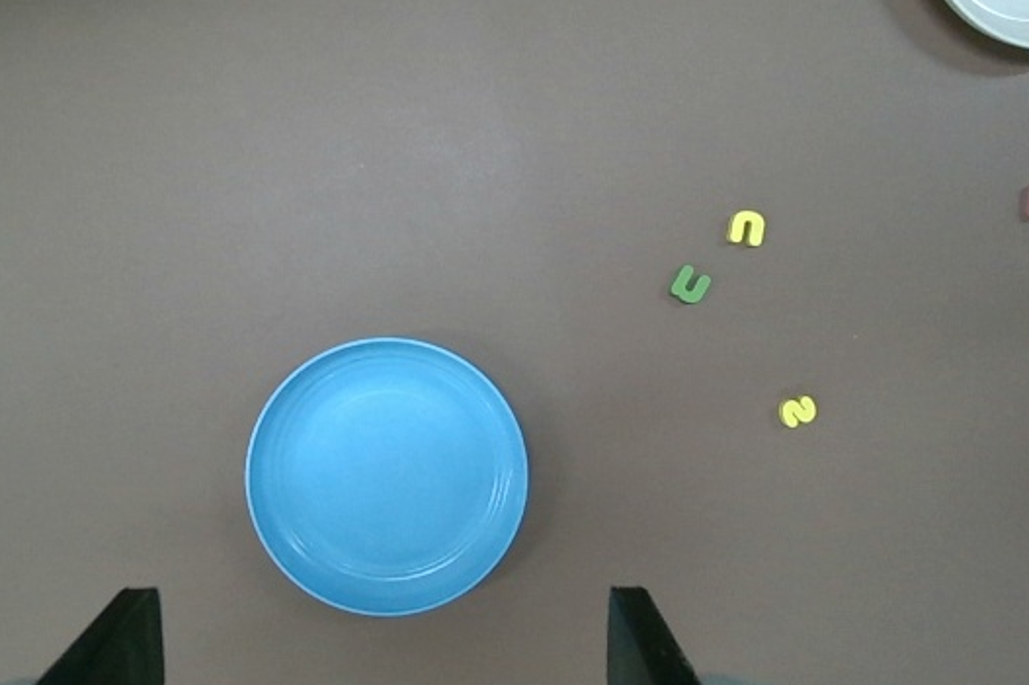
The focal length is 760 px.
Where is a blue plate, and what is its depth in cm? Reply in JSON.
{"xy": [387, 473], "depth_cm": 55.1}
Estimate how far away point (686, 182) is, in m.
0.552
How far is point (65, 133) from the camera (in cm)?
54.1
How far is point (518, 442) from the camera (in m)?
0.534
